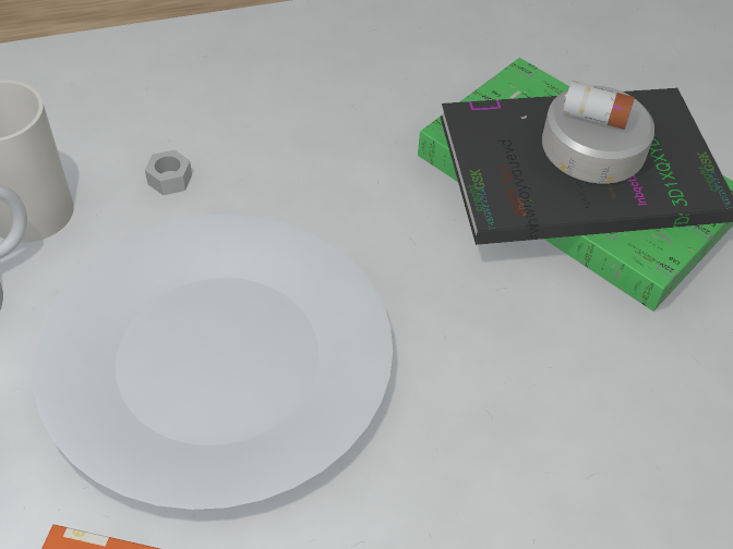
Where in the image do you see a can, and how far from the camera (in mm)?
[597,144], 734 mm

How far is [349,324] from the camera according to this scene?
70.5 centimetres

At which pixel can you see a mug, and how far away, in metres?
(8,157), 0.689 metres

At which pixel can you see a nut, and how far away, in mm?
[165, 165], 805 mm

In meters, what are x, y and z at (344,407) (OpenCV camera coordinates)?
(-0.015, 0.091, 0.659)

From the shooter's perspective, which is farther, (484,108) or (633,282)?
(484,108)

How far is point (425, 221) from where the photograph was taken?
30.94 inches

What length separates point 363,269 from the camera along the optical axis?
752 millimetres

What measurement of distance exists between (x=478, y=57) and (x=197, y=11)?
14.73 inches

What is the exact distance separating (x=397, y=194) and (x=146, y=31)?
0.313 metres

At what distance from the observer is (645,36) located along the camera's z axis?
950 mm

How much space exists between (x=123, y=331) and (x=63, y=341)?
0.138ft

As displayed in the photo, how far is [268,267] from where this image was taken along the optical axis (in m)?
0.740

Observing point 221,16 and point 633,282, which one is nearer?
point 633,282

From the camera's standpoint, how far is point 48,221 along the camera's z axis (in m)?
0.752

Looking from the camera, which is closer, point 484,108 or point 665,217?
point 665,217

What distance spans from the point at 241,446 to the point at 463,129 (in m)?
0.320

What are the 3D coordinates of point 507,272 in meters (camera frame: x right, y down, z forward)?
(0.111, -0.001, 0.755)

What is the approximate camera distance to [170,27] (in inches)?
36.66

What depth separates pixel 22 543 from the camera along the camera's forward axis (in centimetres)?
60.7
